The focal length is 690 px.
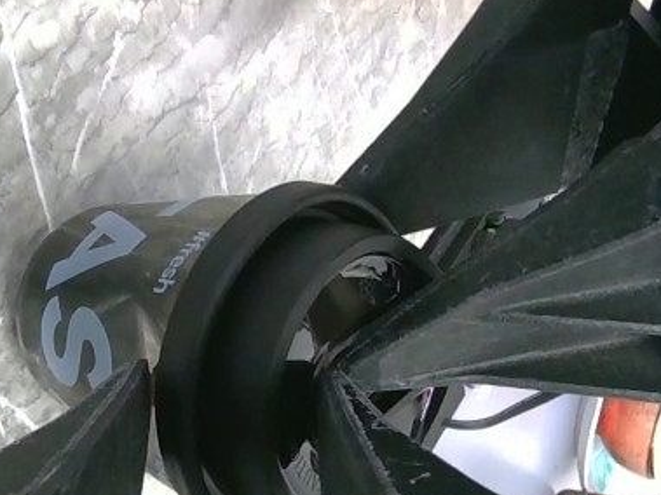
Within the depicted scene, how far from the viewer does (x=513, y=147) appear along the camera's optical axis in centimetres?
17.3

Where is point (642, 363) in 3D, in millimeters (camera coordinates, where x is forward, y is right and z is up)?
(155, 68, -26)

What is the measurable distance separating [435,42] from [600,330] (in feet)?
0.861

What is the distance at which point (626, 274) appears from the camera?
0.138 meters

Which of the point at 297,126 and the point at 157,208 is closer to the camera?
the point at 157,208

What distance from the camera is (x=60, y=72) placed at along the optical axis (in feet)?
0.653

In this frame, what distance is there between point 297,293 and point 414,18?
264 millimetres

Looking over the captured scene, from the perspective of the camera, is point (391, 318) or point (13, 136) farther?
point (13, 136)

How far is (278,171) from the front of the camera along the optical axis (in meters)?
0.288

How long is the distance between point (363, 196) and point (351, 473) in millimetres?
89

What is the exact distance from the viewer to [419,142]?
0.165 meters

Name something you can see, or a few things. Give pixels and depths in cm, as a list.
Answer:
- lid (211,403): 13.2 cm

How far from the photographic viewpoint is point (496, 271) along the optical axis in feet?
0.435

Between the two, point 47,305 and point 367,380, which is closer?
point 367,380

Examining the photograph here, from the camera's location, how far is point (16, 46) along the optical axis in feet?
0.613

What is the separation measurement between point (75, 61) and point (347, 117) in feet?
0.487

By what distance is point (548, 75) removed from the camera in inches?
6.30

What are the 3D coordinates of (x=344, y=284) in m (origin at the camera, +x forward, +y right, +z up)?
(0.148, 0.003, -0.008)
